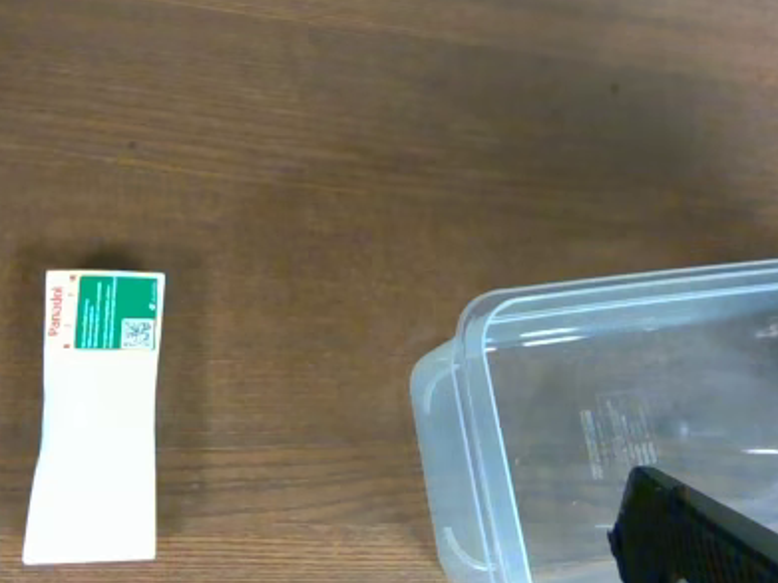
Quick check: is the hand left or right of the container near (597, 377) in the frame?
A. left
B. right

A

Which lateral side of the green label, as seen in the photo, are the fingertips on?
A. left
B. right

B

